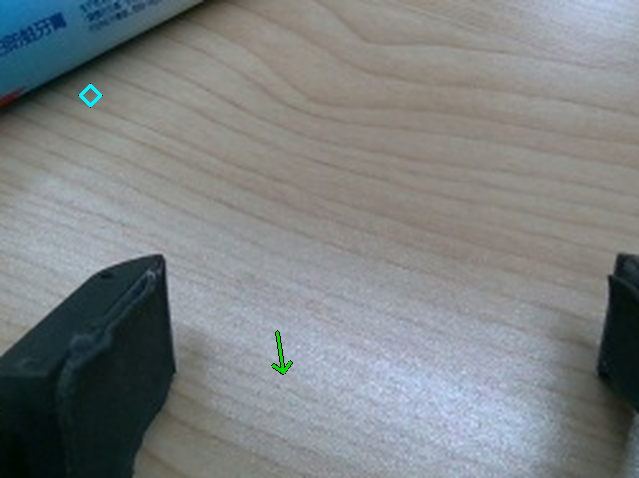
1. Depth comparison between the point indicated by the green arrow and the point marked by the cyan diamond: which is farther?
the point marked by the cyan diamond
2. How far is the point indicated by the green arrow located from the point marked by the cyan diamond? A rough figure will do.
~9 centimeters
